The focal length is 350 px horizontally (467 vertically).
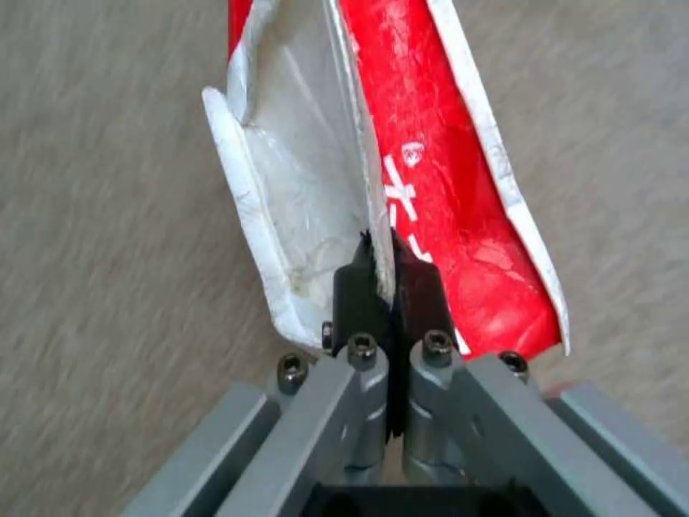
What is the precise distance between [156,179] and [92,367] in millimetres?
65

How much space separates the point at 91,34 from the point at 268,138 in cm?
9.8

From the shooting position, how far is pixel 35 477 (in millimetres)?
125

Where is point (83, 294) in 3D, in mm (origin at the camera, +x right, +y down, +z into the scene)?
(-106, 10, 142)

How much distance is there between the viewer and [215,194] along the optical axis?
0.164 m

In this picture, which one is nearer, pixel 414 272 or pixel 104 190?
pixel 414 272

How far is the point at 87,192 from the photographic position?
0.151 meters

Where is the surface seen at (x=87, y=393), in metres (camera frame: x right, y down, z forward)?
(-0.099, 0.038, 0.135)

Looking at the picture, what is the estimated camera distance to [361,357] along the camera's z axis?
0.090 m

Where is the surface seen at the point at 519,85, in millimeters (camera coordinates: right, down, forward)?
(116, -87, 232)

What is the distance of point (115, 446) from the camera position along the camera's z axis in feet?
0.436

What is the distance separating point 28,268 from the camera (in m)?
0.139

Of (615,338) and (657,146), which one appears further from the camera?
(657,146)

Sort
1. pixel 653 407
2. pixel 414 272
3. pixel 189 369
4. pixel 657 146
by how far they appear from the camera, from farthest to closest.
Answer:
pixel 657 146 → pixel 653 407 → pixel 189 369 → pixel 414 272

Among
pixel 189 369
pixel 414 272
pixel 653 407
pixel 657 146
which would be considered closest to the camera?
pixel 414 272

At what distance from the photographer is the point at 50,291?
139 millimetres

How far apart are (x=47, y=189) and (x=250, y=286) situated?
0.089 meters

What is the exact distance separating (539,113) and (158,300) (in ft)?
0.786

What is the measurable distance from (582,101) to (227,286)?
0.254m

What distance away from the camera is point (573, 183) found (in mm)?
224

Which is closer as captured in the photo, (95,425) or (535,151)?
(95,425)

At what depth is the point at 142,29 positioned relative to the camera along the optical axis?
0.175 metres

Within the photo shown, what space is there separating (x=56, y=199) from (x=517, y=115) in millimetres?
251
